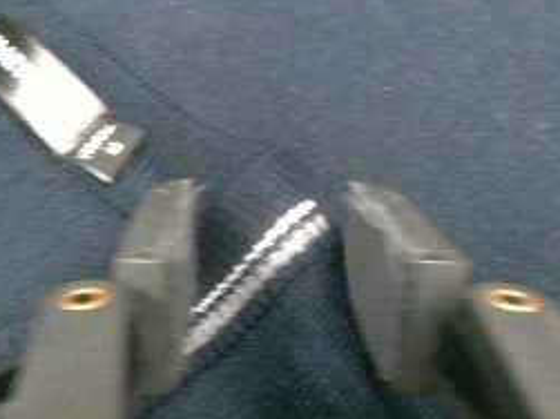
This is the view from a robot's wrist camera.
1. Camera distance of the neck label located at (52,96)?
0.103 m
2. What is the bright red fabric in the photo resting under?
The fabric is dark navy blue, not red.
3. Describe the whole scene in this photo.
Two grey gripper fingers with brass-coloured ring details reach in from the bottom over a dark blue garment. A trimmed part of the fabric lies between them, and a tag with light lettering is at the upper left. The picture is rather blurry.
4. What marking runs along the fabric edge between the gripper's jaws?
Two light, whitish stripes run side by side along it.
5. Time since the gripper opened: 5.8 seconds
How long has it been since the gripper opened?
It has been 5.8 seconds since the gripper opened.
